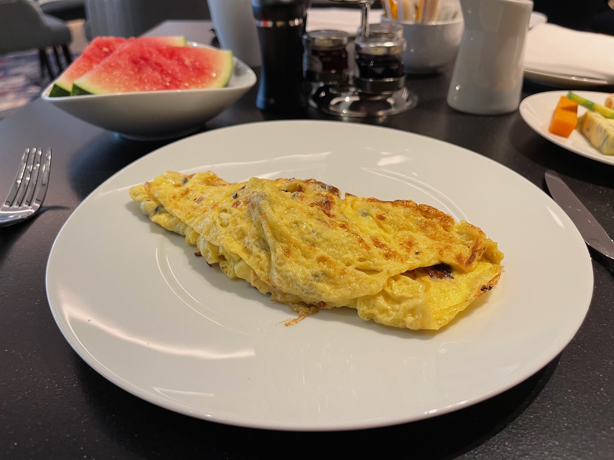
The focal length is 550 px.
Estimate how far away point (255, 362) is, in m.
0.247
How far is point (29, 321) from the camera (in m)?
0.282
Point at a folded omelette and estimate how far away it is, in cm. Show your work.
Position in the image: (329, 245)
Opposite edges: (132, 198), (492, 284)
Size in the image = √((492 − 132)² + (284 − 198)²) = 370 px
Actual size ≈ 19.5 cm
Depth = focal length × actual size ÷ size in the image = 550 × 19.5 ÷ 370 = 29.0 cm
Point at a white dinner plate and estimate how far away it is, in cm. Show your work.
Position in the image: (334, 349)
Opposite edges: (50, 297), (592, 279)
Size in the image = √((592 − 50)² + (297 − 279)²) = 542 px
Actual size ≈ 26.2 cm
Depth = focal length × actual size ÷ size in the image = 550 × 26.2 ÷ 542 = 26.6 cm
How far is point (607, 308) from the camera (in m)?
0.287
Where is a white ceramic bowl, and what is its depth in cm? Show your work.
Position in the image: (157, 108)
Opposite edges: (43, 99), (255, 82)
Size in the image = √((255 − 43)² + (99 − 82)²) = 213 px
Actual size ≈ 15.7 cm
Depth = focal length × actual size ÷ size in the image = 550 × 15.7 ÷ 213 = 40.5 cm
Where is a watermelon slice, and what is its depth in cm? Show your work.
Position in the image: (156, 69)
Opposite edges: (74, 81), (233, 63)
Size in the image = √((233 − 74)² + (81 − 63)²) = 160 px
Actual size ≈ 13.1 cm
Depth = focal length × actual size ÷ size in the image = 550 × 13.1 ÷ 160 = 45.0 cm
